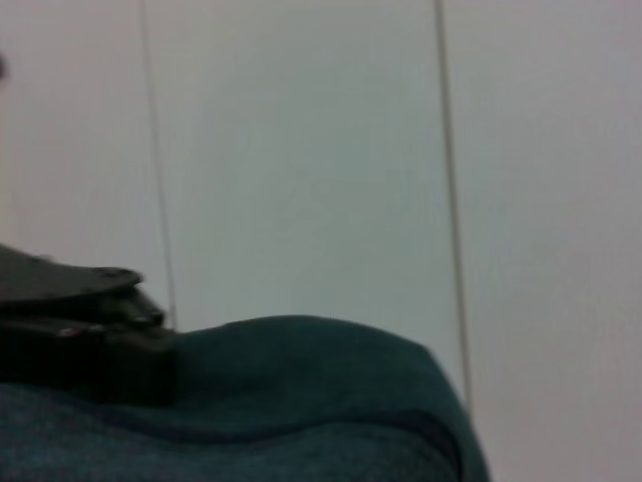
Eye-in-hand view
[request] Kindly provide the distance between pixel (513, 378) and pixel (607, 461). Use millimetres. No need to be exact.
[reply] 77
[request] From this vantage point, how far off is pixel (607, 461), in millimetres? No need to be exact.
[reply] 399
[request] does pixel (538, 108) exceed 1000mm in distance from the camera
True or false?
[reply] False
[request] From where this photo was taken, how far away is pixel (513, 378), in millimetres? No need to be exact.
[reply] 435
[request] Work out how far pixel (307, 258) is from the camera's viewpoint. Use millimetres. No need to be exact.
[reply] 542
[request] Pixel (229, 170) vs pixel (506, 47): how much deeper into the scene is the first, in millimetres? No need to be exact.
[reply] 170
